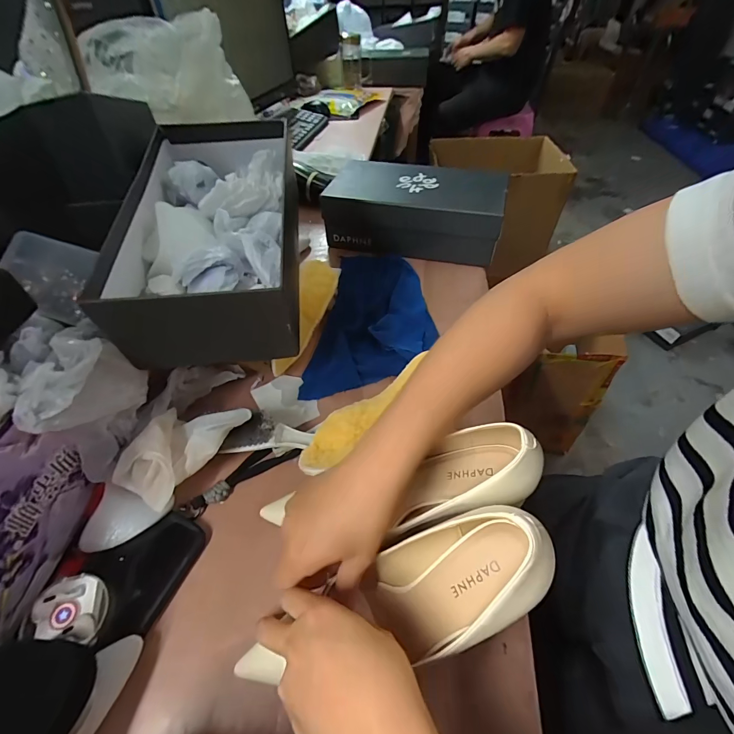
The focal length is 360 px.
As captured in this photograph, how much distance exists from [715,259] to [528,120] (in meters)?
2.562

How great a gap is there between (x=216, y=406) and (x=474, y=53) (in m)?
2.640

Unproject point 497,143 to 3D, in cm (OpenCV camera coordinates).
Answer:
(62.4, -106.8, 172.2)

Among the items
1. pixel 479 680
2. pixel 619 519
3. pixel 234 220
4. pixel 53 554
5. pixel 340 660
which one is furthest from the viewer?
pixel 234 220

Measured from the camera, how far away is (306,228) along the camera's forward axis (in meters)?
0.736

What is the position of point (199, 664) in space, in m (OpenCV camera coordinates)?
(-0.132, 0.234, 0.284)

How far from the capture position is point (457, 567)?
25.2 cm

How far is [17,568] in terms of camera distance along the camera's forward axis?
0.286 metres

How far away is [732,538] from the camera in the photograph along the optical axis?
0.624 ft

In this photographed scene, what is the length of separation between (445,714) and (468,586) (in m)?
0.112

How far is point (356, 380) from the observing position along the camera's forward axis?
0.461 metres

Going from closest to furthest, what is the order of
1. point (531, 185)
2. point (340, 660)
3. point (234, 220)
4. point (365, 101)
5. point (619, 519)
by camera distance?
point (340, 660), point (619, 519), point (234, 220), point (365, 101), point (531, 185)

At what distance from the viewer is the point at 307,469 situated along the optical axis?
346mm

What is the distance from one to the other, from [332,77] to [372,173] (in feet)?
3.974

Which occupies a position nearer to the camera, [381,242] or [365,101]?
[381,242]

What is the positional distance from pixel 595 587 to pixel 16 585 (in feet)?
1.634

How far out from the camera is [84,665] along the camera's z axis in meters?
0.265

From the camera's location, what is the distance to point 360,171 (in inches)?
25.62

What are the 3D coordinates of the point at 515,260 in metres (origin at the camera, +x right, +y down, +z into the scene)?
(0.767, -0.552, 1.859)

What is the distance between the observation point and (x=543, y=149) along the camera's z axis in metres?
1.618

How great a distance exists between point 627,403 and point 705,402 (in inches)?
10.00

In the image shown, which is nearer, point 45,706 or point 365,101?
point 45,706

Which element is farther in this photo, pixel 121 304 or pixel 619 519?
pixel 619 519
